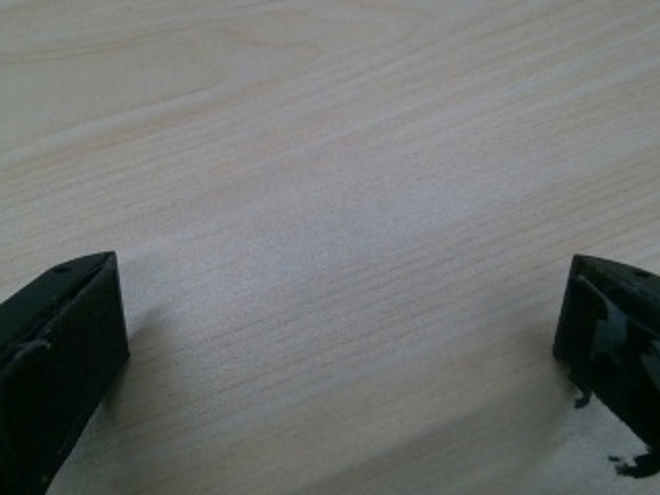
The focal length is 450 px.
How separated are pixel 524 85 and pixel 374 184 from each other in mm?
59

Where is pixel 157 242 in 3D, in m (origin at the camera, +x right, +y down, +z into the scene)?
(-0.044, -0.001, 0.111)

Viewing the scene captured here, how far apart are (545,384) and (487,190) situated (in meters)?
0.050

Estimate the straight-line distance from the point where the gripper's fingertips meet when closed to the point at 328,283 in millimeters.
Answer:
6

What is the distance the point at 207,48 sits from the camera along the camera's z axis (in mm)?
140

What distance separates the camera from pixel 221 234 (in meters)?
0.112

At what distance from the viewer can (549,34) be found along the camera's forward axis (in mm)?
147

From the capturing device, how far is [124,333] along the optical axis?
0.093 m

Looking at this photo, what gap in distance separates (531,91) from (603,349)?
0.087m

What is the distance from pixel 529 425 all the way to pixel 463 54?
0.108 m

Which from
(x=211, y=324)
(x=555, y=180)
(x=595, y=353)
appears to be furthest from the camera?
(x=555, y=180)

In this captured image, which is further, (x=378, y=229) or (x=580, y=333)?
(x=378, y=229)

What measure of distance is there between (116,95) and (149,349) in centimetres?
7.9

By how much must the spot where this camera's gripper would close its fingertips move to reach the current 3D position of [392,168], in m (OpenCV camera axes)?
(0.015, -0.029, 0.009)

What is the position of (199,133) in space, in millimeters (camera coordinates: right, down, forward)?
(-38, -33, 126)

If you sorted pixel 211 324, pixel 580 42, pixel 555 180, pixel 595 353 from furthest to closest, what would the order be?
pixel 580 42, pixel 555 180, pixel 211 324, pixel 595 353

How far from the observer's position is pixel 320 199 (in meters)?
0.118

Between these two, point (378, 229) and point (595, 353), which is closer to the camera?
point (595, 353)

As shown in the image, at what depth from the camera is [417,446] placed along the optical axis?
9.4 centimetres

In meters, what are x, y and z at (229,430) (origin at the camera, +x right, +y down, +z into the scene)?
(-0.021, 0.038, 0.093)

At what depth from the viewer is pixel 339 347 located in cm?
10.2

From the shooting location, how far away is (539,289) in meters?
0.110

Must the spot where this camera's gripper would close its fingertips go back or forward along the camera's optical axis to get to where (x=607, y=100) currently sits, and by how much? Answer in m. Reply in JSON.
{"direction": "forward", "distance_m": 0.022}

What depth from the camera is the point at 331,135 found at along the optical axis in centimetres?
12.7

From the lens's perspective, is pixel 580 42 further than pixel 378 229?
Yes

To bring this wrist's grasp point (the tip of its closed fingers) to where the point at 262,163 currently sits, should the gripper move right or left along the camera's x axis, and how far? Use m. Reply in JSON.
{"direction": "left", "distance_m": 0.020}

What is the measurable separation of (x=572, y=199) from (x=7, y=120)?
16.1cm
